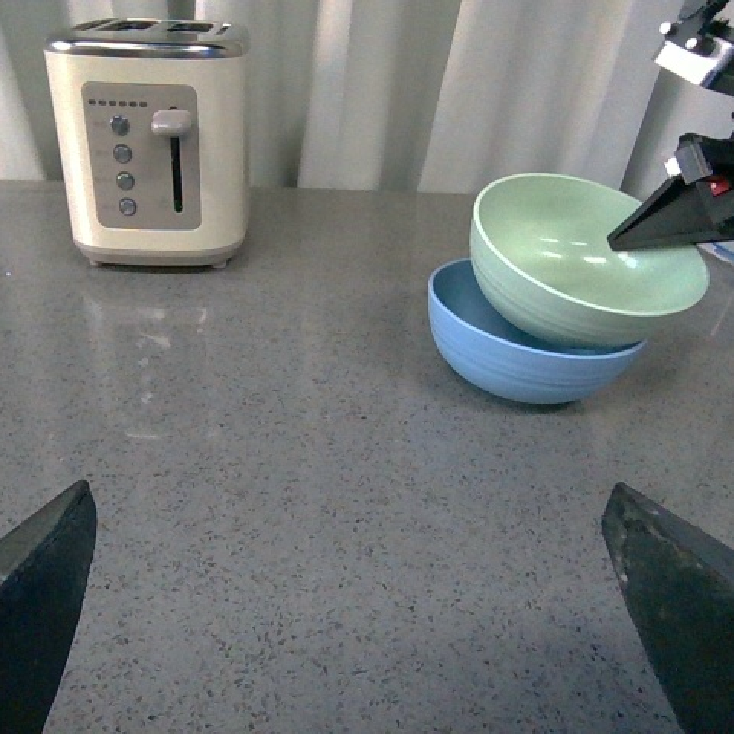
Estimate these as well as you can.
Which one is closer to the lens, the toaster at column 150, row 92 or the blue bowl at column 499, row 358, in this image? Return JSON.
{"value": "blue bowl"}
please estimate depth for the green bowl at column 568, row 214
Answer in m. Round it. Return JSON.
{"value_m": 0.42}
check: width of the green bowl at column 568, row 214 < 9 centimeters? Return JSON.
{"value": false}
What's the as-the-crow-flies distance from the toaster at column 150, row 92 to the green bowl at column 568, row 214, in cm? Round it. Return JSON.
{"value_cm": 31}
